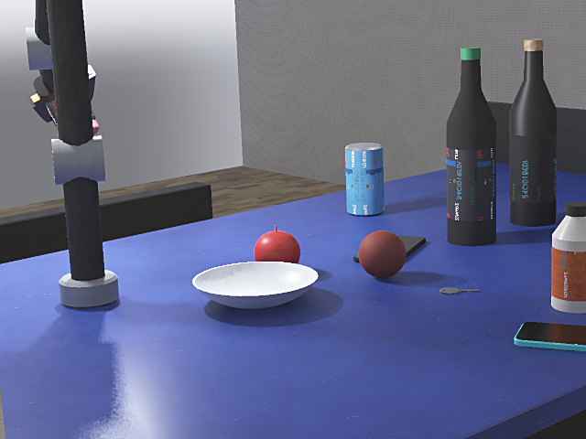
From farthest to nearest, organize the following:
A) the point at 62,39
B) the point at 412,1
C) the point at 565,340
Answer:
1. the point at 412,1
2. the point at 62,39
3. the point at 565,340

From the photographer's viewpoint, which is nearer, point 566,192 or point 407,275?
point 407,275

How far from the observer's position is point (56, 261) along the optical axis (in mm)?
1748

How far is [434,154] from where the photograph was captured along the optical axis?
5.724 meters

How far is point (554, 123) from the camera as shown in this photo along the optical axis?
181.6 centimetres

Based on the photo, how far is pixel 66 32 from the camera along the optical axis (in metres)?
1.447

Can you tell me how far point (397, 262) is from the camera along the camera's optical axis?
155.2cm

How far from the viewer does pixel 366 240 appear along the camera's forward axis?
1561mm

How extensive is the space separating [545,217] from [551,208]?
0.72 inches

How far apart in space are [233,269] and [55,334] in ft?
0.922

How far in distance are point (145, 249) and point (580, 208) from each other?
72.7 centimetres

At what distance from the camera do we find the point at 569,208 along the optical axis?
4.543 feet

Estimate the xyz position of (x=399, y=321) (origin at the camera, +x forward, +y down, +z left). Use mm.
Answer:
(1387, 126, -132)

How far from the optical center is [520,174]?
6.008 ft

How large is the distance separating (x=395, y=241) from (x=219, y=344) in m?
0.339

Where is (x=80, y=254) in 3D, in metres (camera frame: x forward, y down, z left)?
(1.490, 0.047, 0.282)

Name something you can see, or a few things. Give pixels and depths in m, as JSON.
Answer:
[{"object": "bottle", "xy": [471, 160], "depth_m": 1.703}, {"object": "ball", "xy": [382, 254], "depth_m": 1.543}]

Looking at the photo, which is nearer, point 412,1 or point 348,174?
point 348,174
